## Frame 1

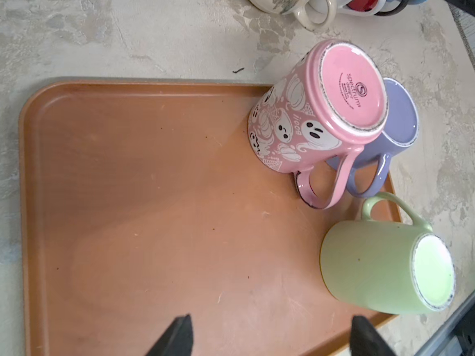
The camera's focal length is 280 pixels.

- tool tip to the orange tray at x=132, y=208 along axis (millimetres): 125
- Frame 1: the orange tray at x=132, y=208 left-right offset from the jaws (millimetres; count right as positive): -114
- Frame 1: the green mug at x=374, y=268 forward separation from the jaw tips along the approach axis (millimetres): 111
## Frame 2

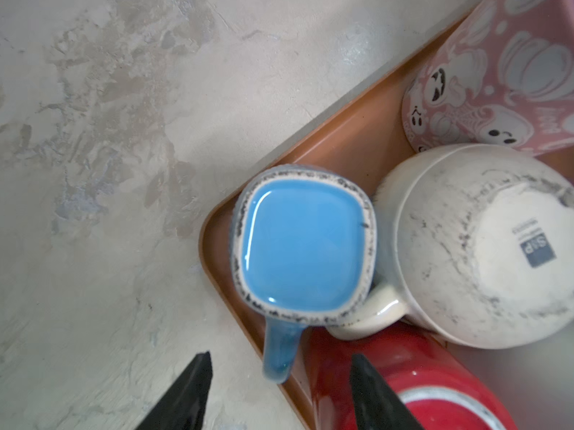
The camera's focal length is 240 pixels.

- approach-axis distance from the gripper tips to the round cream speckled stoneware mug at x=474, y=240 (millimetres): 20
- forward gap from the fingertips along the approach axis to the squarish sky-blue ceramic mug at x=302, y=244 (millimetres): 10
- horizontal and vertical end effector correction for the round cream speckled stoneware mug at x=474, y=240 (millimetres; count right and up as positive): +80, +31
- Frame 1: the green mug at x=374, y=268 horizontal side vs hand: right
